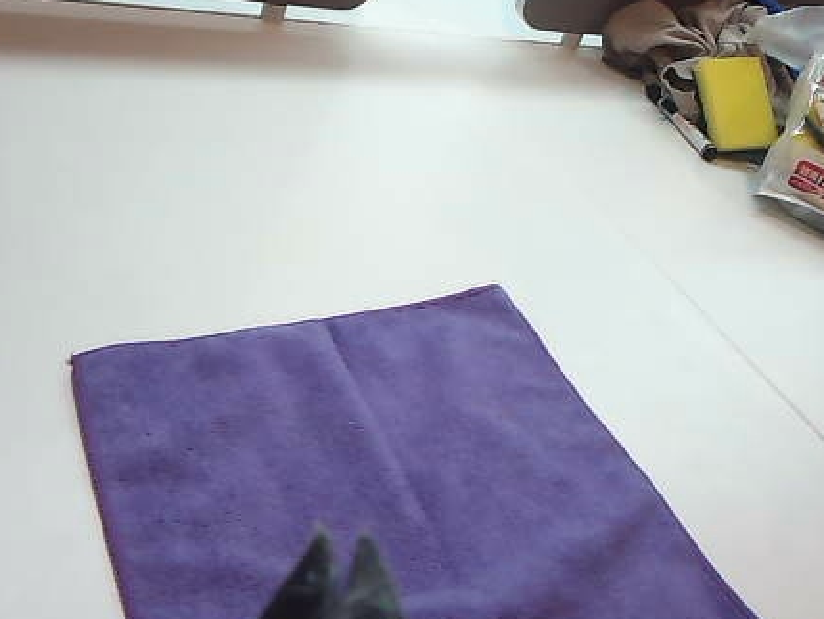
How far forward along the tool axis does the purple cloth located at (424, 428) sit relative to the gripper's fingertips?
31.3 cm.
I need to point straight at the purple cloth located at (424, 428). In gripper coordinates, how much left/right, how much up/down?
0.5 cm to the right, then 26.5 cm down.
